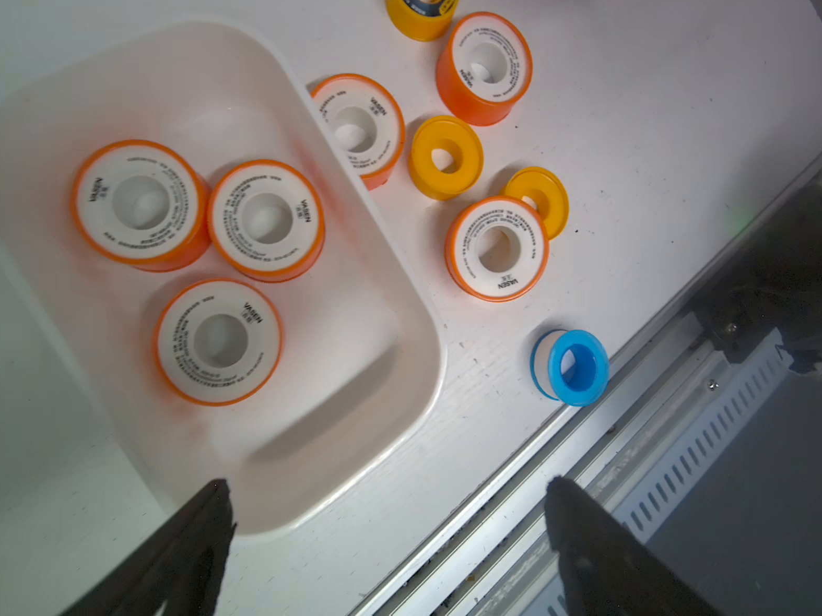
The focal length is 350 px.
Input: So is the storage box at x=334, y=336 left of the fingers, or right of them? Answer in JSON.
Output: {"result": "left"}
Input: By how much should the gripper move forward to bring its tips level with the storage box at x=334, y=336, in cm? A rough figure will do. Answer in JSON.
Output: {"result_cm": 15}
